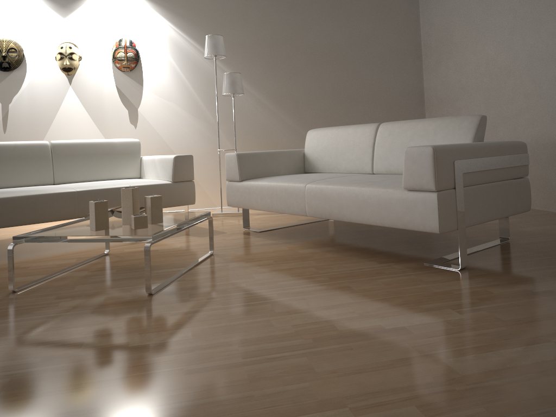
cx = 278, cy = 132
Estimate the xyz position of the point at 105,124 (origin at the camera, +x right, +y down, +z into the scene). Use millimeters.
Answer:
(-1705, -82, 4687)

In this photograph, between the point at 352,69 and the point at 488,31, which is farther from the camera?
the point at 352,69

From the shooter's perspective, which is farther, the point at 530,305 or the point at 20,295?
the point at 20,295

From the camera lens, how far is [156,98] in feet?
15.8

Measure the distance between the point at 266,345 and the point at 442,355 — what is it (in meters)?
0.51

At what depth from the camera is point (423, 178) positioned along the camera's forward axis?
2.15 metres

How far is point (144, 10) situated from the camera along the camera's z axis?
4.82 meters

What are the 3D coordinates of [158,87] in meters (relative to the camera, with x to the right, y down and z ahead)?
(-1.21, -0.46, 4.82)

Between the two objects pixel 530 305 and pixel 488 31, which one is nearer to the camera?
pixel 530 305

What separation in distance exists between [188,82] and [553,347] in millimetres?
4085

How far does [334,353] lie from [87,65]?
409cm

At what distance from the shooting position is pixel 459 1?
478 cm

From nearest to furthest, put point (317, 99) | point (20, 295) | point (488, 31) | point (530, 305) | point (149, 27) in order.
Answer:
point (530, 305), point (20, 295), point (488, 31), point (149, 27), point (317, 99)

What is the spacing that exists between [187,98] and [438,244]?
118 inches

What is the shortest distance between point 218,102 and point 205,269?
2725 mm

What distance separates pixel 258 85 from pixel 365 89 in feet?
4.00

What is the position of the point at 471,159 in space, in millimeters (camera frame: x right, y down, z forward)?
(923, 129, 2273)

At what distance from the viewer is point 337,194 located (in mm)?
2579

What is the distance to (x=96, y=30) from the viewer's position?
4703 mm

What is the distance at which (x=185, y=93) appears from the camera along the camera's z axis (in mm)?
4878

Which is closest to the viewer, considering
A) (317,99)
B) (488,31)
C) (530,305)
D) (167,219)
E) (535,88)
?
(530,305)

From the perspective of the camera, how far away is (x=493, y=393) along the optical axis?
1120 millimetres

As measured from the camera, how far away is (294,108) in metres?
5.13
